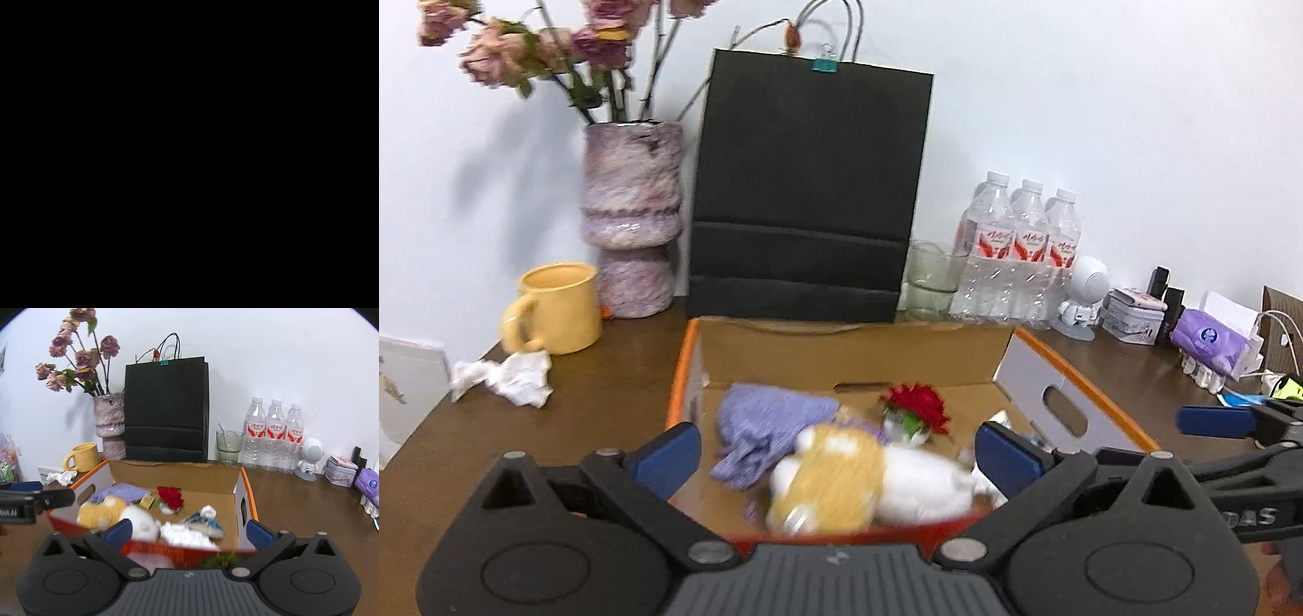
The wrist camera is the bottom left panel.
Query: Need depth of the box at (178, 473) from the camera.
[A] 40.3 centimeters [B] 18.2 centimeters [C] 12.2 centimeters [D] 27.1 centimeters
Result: [A]
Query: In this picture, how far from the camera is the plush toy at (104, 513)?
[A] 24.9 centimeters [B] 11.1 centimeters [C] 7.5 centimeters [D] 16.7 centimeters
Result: [A]
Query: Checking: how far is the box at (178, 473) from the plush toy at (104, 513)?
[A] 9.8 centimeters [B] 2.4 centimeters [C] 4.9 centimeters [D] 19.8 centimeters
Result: [D]
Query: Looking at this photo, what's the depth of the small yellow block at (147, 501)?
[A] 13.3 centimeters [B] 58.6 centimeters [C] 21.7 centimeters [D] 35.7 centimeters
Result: [D]
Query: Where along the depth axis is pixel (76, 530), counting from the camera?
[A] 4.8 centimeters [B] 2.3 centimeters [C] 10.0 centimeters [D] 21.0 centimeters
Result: [D]
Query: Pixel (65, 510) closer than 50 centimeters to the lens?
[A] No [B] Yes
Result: [B]
